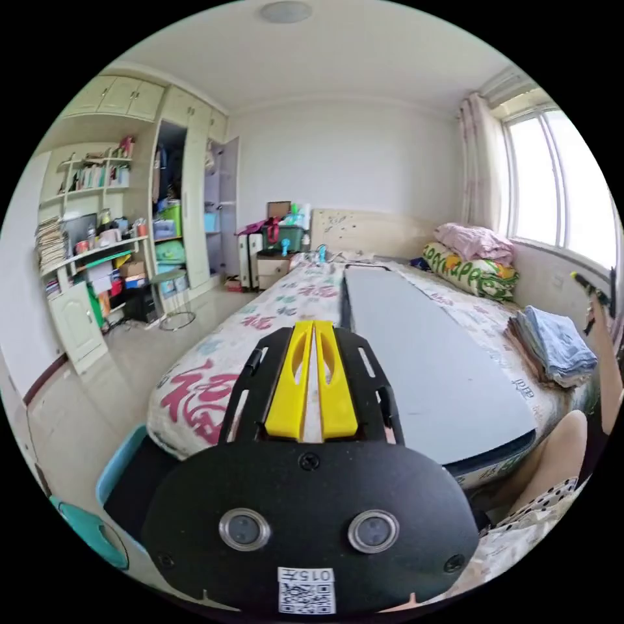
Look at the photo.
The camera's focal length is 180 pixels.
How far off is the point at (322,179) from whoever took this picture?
Its depth is about 3.067 metres.
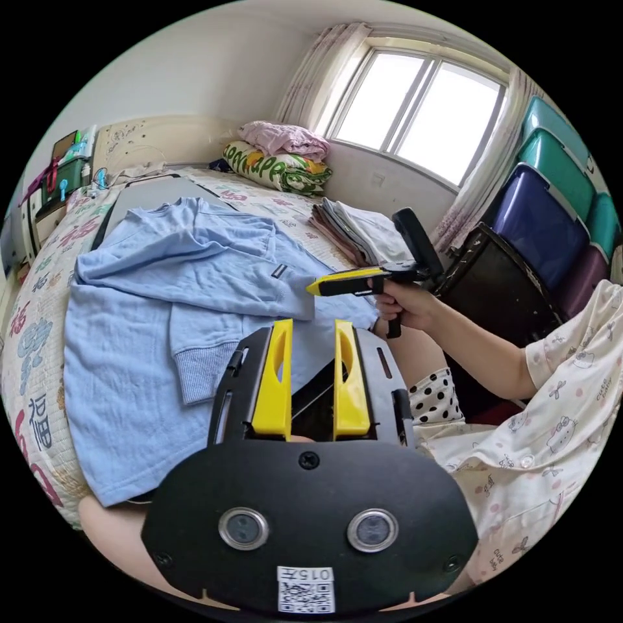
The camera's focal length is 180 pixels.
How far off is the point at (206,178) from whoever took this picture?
Its depth is about 1.468 metres.
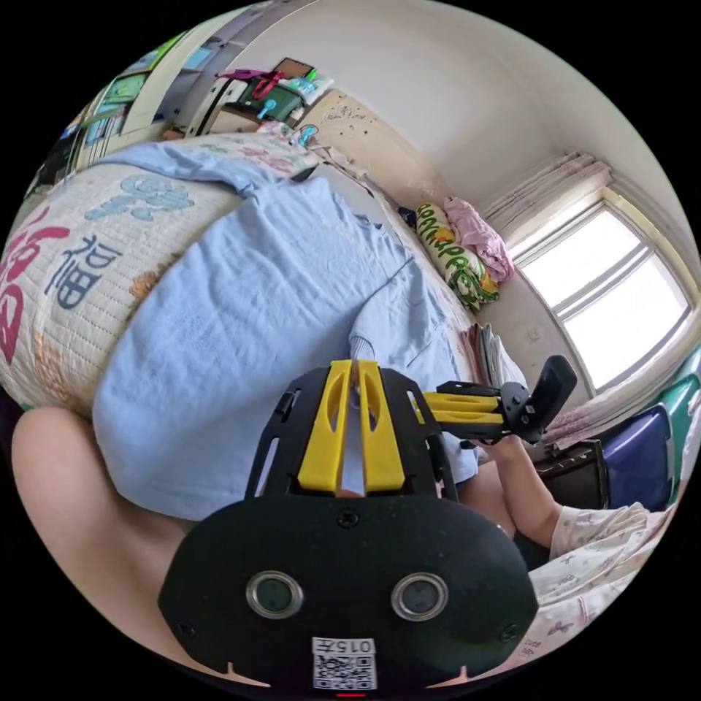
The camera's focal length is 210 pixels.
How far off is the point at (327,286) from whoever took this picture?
Its depth is about 0.446 metres.
